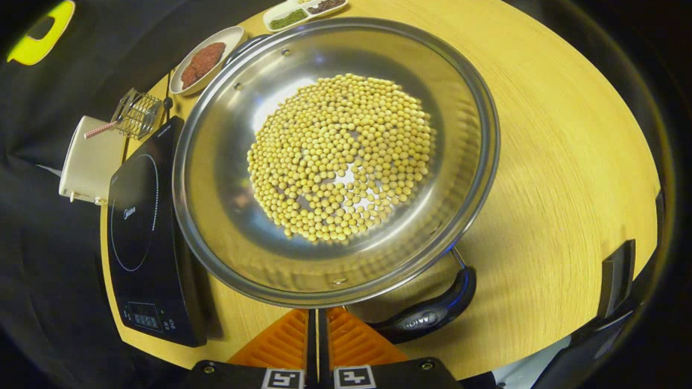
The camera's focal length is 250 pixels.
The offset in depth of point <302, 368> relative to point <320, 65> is -14.7 centimeters.
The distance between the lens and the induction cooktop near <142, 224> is 21.3 centimeters.
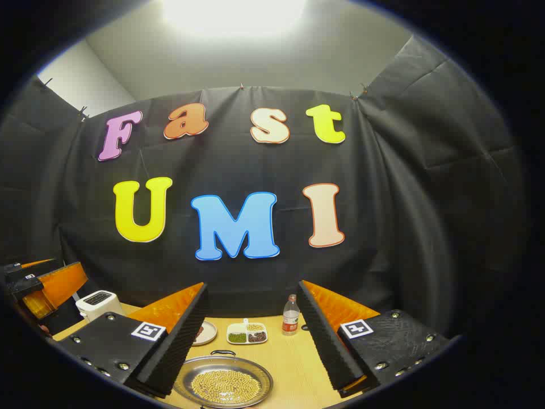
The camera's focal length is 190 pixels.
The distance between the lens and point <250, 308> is 65.4 centimeters.
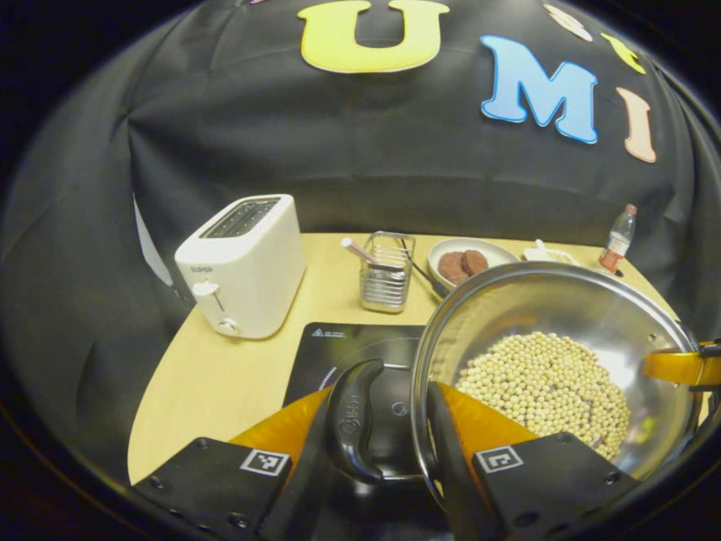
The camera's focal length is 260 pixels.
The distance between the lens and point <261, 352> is 38.5 centimeters.
